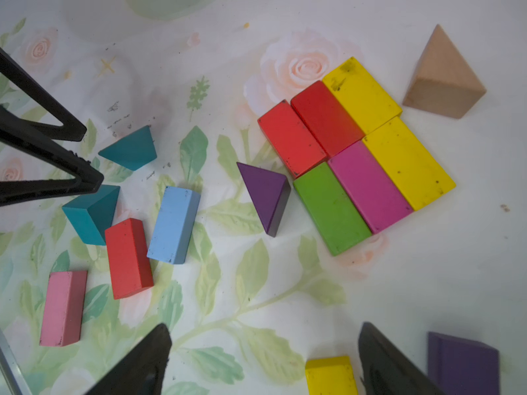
Operator: The gripper tips — how far from the purple triangle at (265, 196)? Measure in m. A rough figure will do.
Robot: Approximately 0.09m.
Operator: The gripper tips — how far from the yellow block at (329, 374)? Measure in m. A rough figure will do.
Robot: Approximately 0.08m.
Operator: The gripper tips — how far from the tan triangle at (443, 78)? Measure in m. A rough figure will do.
Robot: Approximately 0.18m.
Operator: The gripper tips — how far from the slab at (356, 153)? Measure in m. A rough figure will do.
Robot: Approximately 0.13m.
Operator: The gripper tips — how far from the purple brick at (462, 363)? Measure in m. A rough figure will do.
Robot: Approximately 0.12m.
